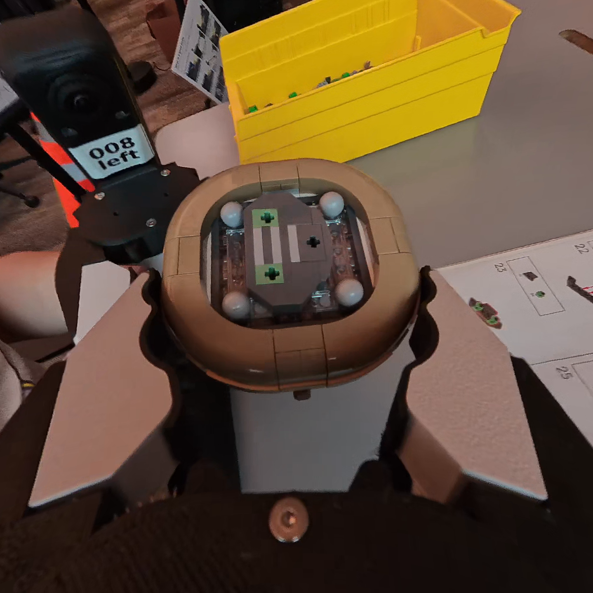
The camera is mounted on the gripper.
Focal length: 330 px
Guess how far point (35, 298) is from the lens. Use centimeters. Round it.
Its depth is about 32 centimeters.

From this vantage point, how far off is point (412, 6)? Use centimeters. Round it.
Roughly 44 centimeters.

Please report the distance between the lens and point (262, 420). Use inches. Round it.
It's about 11 inches away.

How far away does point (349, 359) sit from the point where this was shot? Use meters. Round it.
0.11 meters.

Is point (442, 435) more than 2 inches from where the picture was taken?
yes

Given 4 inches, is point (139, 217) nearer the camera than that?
no

